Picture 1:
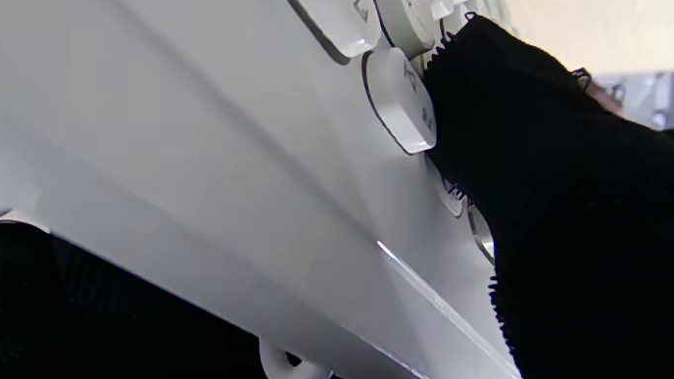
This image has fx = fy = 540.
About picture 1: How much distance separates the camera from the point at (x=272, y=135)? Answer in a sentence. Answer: The distance between the lens and the point at (x=272, y=135) is 0.071m.
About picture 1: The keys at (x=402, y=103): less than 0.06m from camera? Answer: No
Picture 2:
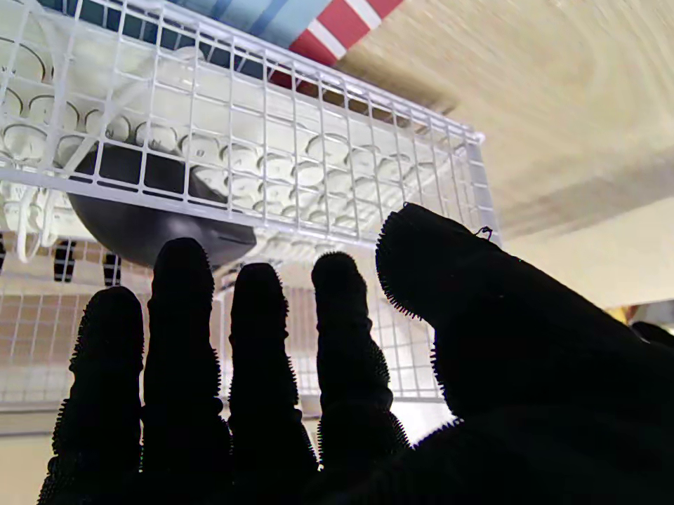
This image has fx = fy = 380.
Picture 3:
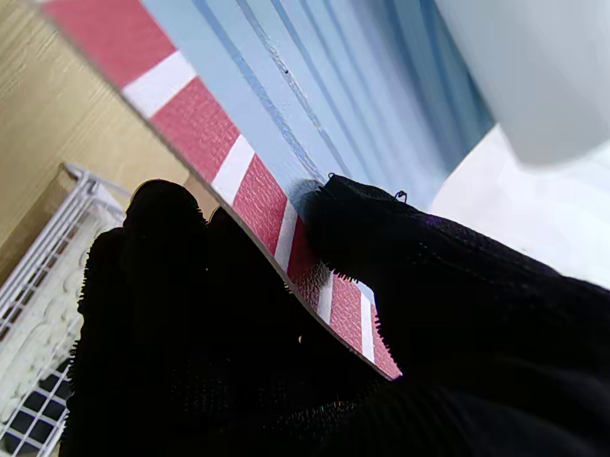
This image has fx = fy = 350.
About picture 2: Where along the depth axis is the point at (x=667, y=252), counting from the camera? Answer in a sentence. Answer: The camera sees the point at (x=667, y=252) at a depth of 0.525m.
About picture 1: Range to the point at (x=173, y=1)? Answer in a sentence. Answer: The z-distance from the camera to the point at (x=173, y=1) is 0.062m.
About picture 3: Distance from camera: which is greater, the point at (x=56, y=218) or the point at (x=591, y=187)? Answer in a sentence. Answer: When the point at (x=56, y=218) and the point at (x=591, y=187) are compared by camera distance, the farther is the point at (x=591, y=187).
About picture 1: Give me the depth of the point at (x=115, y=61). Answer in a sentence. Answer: Looking through the camera, the point at (x=115, y=61) is about 0.054m away.
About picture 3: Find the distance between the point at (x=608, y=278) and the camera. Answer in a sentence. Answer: The depth of the point at (x=608, y=278) is 0.567m.
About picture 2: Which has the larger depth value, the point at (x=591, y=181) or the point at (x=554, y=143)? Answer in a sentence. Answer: Ranking the point at (x=591, y=181) and the point at (x=554, y=143) by depth, the farther comes out as the point at (x=591, y=181).
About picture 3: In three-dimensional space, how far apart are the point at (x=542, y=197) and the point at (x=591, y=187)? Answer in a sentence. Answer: The vector from the point at (x=542, y=197) to the point at (x=591, y=187) has a length of 0.092m.
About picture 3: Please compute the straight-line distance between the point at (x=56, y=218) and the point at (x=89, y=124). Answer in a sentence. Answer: The point at (x=56, y=218) and the point at (x=89, y=124) are 0.074m apart.
